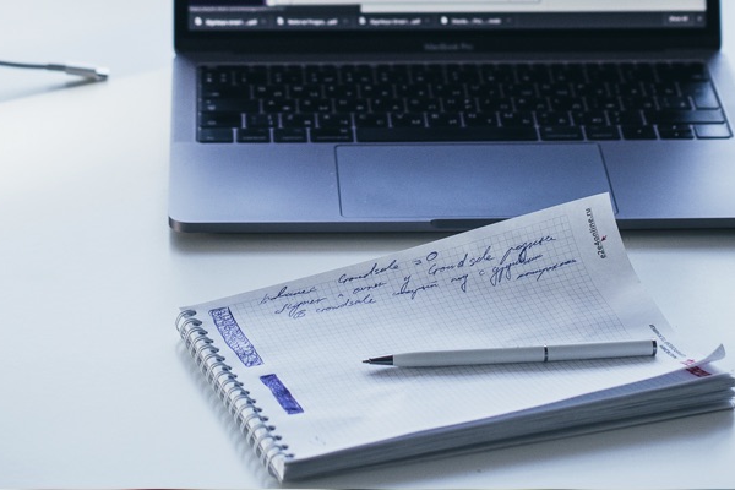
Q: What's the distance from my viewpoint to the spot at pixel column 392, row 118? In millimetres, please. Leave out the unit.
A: 1215
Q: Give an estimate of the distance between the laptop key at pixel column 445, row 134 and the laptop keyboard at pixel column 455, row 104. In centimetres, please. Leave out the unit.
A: 3.5
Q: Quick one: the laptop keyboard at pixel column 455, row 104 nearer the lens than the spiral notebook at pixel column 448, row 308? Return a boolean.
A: False
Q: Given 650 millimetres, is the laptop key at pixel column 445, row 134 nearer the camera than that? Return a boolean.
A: False
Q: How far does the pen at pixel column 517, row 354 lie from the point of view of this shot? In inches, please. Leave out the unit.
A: 40.2
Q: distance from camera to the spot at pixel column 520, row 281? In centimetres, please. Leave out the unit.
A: 107.2
